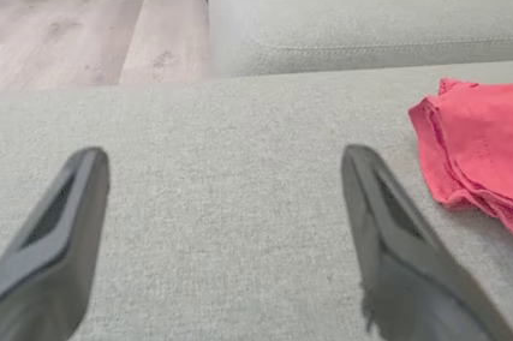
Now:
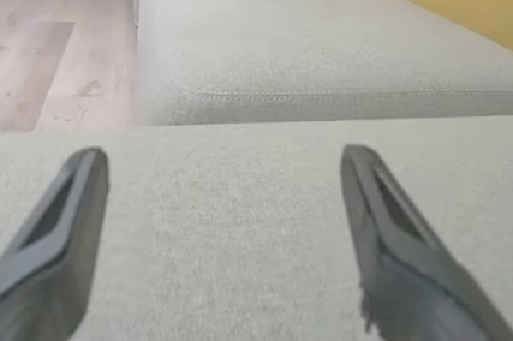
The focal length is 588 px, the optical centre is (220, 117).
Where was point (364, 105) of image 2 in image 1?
[446, 54]
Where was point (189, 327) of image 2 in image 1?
[301, 233]
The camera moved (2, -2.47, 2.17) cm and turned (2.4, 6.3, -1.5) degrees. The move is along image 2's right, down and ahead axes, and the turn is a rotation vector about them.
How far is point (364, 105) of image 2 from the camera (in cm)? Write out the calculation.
Match in image 1: (446, 54)
Lens distortion: small
With the camera's turn undone = (446, 54) rotated by (-2.4, -6.3, 1.5) degrees = (375, 85)
Shift in y = 85 − 105 = -20 px
Pixels from centre = 85 − 117 = -32 px
Depth = (focal length × move down − pixels from centre × move ahead) / shift = (588 × (-2.47) − (-32) × 2.17) / (-20) = (-1452.36 − (-69.44)) / (-20) = -1382.92 / (-20) = 69.1 cm
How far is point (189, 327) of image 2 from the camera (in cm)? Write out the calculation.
Match in image 1: (301, 233)
Lens distortion: small
With the camera's turn undone = (301, 233) rotated by (-2.4, -6.3, 1.5) degrees = (233, 259)
Shift in y = 259 − 327 = -68 px
Pixels from centre = 259 − 117 = 142 px
Depth = (focal length × move down − pixels from centre × move ahead) / shift = (588 × (-2.47) − 142 × 2.17) / (-68) = (-1452.36 − 308.14) / (-68) = -1760.5 / (-68) = 25.9 cm
